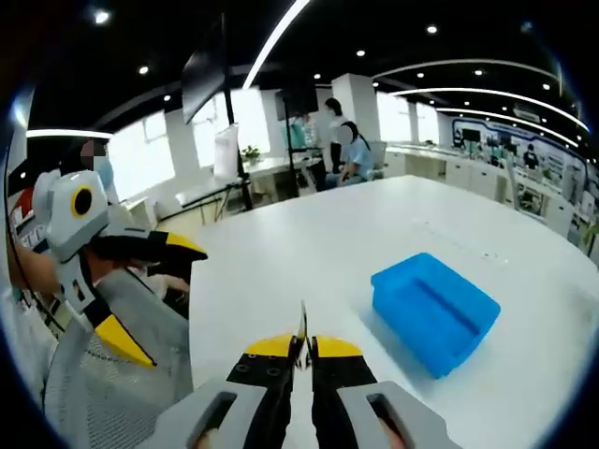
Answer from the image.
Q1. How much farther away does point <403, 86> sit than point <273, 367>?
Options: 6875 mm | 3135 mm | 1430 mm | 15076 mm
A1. 3135 mm

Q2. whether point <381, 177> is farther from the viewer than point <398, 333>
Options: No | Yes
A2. Yes

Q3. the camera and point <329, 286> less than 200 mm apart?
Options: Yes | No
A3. No

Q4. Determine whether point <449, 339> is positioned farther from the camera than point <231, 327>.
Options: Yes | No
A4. No

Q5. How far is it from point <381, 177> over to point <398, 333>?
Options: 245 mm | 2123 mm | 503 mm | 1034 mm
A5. 2123 mm

